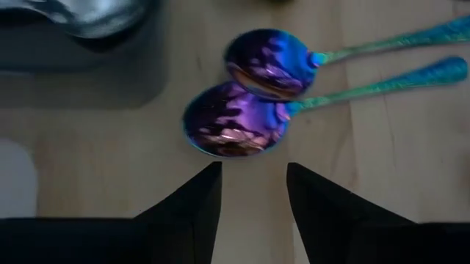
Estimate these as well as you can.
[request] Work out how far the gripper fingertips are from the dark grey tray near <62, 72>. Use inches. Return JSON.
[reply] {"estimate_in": 4.4}
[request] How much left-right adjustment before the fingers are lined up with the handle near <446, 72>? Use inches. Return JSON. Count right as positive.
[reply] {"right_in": 5.4}
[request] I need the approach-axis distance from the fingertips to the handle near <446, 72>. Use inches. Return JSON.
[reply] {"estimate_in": 2.9}
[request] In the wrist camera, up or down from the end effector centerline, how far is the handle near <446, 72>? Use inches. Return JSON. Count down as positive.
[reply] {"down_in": -1.6}
